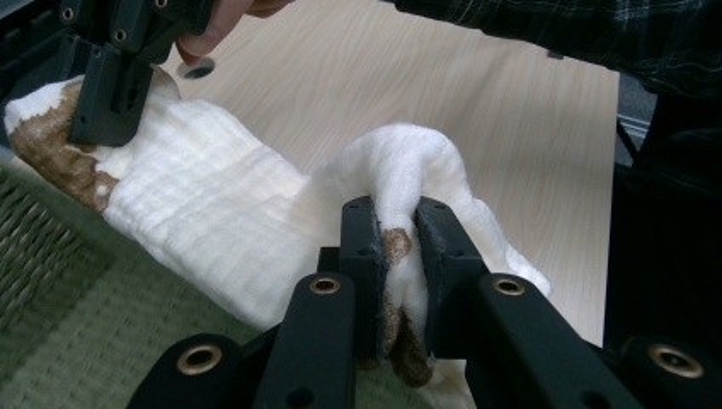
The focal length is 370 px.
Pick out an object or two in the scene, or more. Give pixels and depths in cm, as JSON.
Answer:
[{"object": "cloth", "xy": [205, 205], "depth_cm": 13.9}]

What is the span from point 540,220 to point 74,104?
1.205 feet

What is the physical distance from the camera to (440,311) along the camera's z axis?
0.254 ft

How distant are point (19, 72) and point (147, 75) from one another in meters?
1.898

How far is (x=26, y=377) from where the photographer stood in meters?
0.280

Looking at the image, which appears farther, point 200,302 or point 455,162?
point 200,302

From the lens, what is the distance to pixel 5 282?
28.8 centimetres

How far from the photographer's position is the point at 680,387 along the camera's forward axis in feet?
0.169

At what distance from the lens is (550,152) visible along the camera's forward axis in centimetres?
41.1

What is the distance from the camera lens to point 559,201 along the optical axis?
0.375m

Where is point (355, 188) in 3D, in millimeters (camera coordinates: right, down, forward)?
(-2, -5, 116)

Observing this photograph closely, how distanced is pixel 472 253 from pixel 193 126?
0.138 meters

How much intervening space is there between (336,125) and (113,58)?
0.297 m

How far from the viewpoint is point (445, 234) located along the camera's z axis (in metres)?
0.085

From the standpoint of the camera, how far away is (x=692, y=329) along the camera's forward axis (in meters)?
0.373

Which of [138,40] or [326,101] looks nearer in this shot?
[138,40]

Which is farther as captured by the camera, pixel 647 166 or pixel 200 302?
pixel 647 166

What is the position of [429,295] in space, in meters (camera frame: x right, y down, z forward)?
(0.016, 0.021, 0.084)
